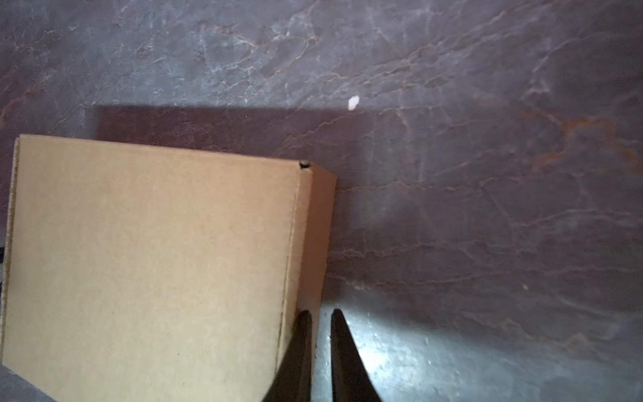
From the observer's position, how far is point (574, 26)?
0.309 ft

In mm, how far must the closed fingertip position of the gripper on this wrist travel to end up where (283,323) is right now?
15

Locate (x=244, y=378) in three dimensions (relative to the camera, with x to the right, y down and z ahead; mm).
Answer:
(-29, 68, 90)

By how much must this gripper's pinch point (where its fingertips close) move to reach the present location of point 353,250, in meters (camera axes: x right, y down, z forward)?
(0.020, -0.023, 0.026)

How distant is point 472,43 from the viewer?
4.13 inches

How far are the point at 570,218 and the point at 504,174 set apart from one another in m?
0.029

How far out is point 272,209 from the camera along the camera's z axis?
8.9cm

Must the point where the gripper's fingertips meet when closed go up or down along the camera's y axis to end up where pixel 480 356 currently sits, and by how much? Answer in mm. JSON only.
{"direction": "down", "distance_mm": 18}

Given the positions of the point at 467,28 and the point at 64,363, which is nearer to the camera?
the point at 467,28

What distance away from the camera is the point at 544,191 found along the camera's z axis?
97mm

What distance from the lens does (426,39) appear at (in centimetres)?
11.1

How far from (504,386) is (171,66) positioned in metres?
0.255

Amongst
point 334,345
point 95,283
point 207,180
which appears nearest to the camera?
point 334,345

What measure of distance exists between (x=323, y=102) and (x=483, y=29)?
0.080 meters

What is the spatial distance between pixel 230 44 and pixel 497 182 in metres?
0.167

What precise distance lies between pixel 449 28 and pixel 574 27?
0.154 feet

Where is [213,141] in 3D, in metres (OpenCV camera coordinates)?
(-0.068, -0.033, 0.148)

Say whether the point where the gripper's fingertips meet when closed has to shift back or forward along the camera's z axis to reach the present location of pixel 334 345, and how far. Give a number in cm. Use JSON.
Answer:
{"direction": "back", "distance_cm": 1.7}

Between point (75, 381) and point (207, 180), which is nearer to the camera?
point (207, 180)

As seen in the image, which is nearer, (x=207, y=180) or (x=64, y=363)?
(x=207, y=180)

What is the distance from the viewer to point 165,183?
0.105 meters

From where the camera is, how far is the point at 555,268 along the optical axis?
0.095m

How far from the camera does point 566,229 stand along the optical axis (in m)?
0.094

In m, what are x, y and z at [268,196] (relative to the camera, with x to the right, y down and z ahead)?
(-0.020, 0.000, 0.090)

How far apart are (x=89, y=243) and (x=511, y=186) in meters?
0.211

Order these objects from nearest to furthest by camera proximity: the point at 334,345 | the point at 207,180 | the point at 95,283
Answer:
1. the point at 334,345
2. the point at 207,180
3. the point at 95,283

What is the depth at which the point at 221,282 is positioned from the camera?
0.095 meters
